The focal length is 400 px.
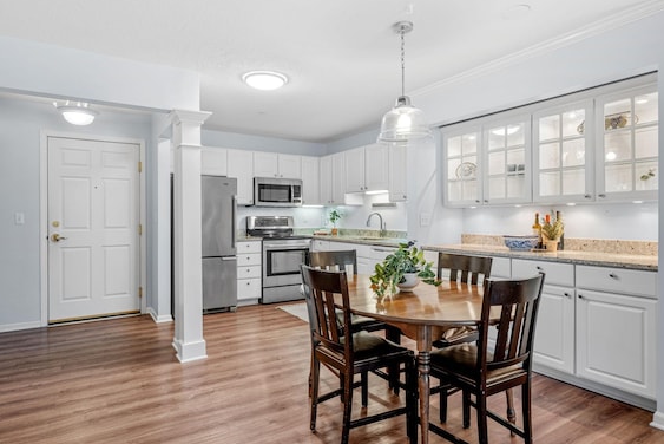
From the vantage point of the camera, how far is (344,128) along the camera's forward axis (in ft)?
18.5

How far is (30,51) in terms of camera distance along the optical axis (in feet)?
9.18

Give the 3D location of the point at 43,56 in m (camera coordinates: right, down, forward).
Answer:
(-2.10, -1.20, 2.84)

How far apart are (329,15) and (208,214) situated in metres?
3.11

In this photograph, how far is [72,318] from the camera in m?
4.48

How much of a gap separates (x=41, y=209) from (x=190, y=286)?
7.41 ft

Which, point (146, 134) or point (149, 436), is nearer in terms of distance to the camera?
point (149, 436)

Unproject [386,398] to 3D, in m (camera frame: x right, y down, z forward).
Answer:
(0.36, 1.16, 2.63)

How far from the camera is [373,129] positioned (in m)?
5.68

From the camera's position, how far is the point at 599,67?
8.79 feet

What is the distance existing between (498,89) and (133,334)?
4.14 metres

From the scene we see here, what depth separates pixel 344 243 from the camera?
5.33 meters

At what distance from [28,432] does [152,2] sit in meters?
2.58

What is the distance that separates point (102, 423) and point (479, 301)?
2283 millimetres

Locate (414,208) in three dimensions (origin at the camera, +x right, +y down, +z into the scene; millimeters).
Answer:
(847, -138, 4133)

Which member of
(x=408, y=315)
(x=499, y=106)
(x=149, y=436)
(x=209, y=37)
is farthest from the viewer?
(x=499, y=106)

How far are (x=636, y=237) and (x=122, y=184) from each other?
203 inches

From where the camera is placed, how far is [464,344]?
233 cm

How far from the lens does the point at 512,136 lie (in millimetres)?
3561

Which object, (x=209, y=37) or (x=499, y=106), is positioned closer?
(x=209, y=37)

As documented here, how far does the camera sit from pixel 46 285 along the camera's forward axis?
430 cm

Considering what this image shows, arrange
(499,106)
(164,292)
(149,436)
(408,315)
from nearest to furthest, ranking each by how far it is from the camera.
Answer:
(408,315)
(149,436)
(499,106)
(164,292)
